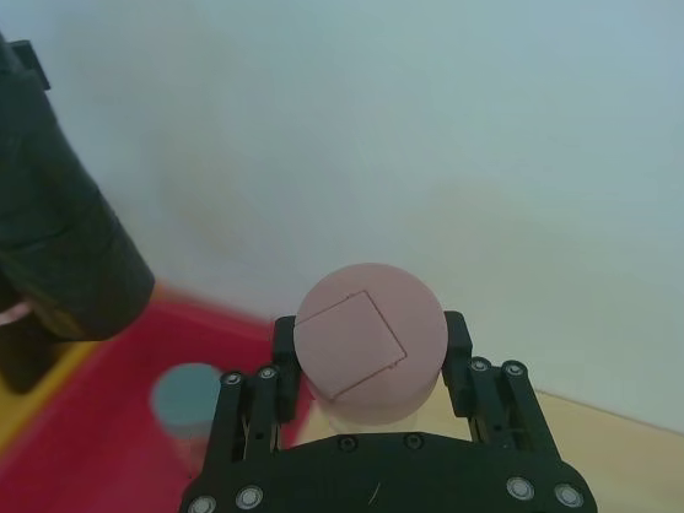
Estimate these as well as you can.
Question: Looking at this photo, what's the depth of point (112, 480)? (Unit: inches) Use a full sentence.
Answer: Seen from the camera, point (112, 480) lies at a depth of 14.9 in.

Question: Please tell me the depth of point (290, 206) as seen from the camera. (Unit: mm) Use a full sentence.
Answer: From the viewpoint of this photo, point (290, 206) is 349 mm away.

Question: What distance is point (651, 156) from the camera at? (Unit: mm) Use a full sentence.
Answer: The distance between the lens and point (651, 156) is 234 mm.

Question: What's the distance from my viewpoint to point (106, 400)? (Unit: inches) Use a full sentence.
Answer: The z-distance from the camera to point (106, 400) is 15.7 in.

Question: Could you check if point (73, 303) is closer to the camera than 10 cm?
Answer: no

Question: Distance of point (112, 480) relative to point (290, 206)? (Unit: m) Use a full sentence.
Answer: distance from point (290, 206) to point (112, 480) is roughly 0.253 m

